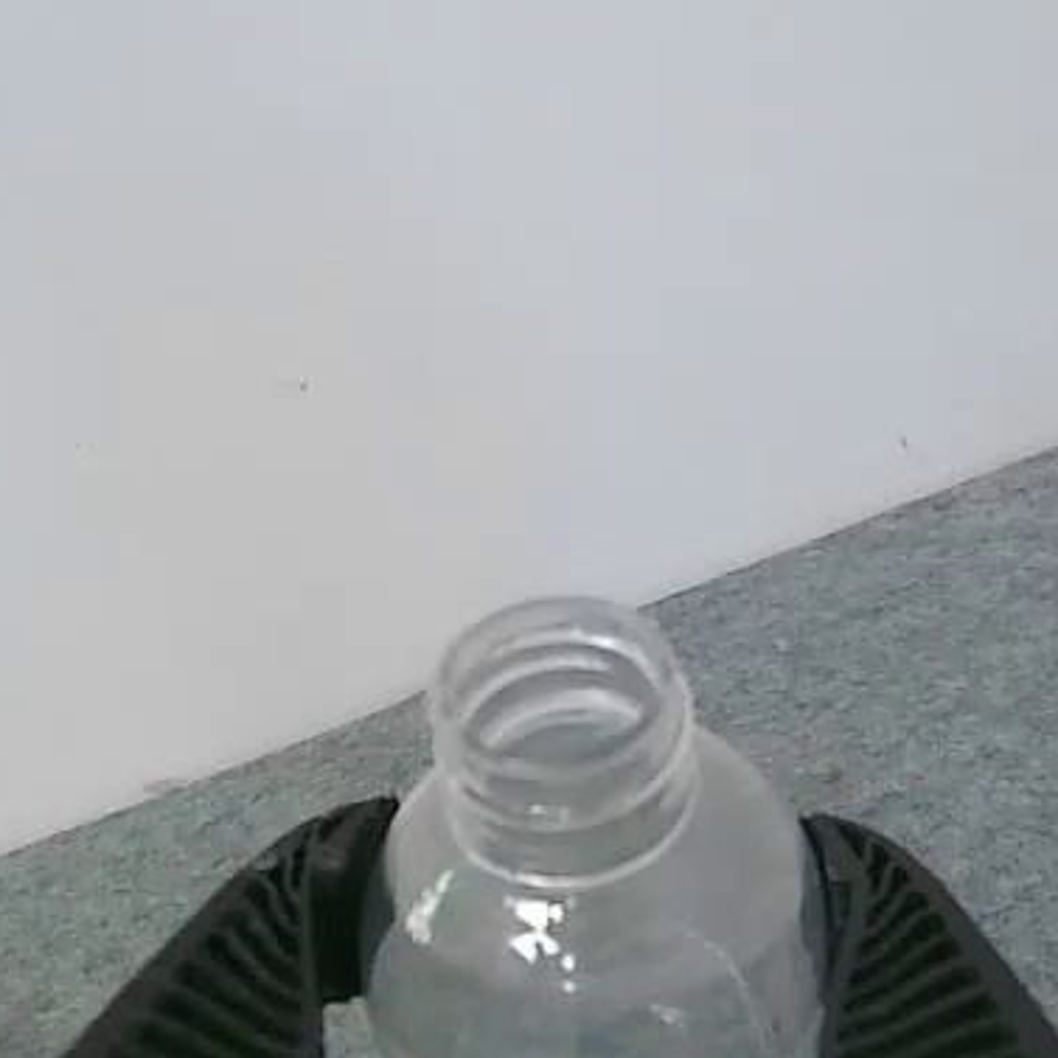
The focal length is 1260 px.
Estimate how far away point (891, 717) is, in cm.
41.9
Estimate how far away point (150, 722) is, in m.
0.478
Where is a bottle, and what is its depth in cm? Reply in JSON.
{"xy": [593, 972], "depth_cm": 11.0}
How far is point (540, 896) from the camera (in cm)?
11.1
